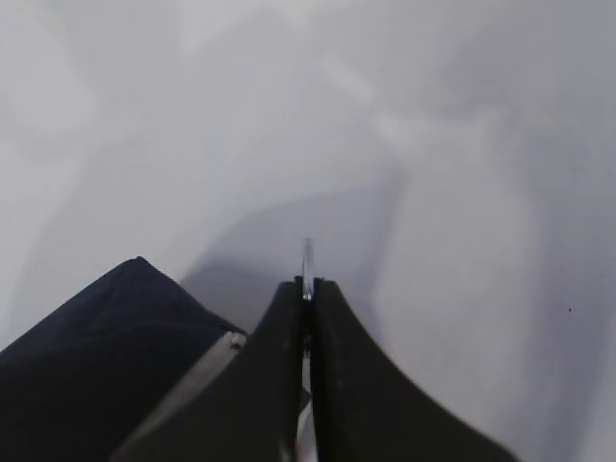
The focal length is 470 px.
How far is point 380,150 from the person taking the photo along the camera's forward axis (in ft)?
0.908

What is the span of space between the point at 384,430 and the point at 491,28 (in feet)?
0.883

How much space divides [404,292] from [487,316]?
0.142 feet

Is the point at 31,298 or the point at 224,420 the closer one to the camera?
the point at 224,420

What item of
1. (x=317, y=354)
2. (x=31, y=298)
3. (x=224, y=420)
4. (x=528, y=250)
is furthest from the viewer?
(x=31, y=298)

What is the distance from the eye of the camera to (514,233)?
0.821ft

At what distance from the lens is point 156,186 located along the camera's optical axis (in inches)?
12.18

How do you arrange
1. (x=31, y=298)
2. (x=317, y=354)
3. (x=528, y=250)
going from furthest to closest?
1. (x=31, y=298)
2. (x=528, y=250)
3. (x=317, y=354)

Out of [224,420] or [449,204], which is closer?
[224,420]

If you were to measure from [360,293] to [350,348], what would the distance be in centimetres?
18.2

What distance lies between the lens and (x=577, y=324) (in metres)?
0.236

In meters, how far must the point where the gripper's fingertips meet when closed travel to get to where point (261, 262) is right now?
0.163

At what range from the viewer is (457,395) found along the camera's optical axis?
24.3cm

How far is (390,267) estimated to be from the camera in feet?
0.862

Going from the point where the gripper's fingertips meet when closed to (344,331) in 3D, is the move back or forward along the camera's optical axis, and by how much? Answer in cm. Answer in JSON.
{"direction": "back", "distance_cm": 3.0}

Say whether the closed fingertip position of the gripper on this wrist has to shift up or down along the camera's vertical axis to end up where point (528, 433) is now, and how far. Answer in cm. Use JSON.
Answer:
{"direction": "down", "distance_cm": 8.2}

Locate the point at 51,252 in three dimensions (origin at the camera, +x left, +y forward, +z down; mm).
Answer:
(174, 321, 27)

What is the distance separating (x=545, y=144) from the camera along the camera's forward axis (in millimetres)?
255

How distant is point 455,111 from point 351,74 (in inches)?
2.63

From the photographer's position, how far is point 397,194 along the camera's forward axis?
10.60 inches

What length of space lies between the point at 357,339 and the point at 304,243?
18.9 cm

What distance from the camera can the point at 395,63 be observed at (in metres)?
0.285

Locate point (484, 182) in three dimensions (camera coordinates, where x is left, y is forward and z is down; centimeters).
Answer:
(-9.5, 25.9, -1.7)

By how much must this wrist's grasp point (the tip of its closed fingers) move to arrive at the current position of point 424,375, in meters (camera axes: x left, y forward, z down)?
(-0.061, 0.128, 0.060)

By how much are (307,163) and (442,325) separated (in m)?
0.120

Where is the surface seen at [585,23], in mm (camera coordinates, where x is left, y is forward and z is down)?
(-151, 261, -104)

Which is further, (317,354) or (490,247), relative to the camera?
(490,247)
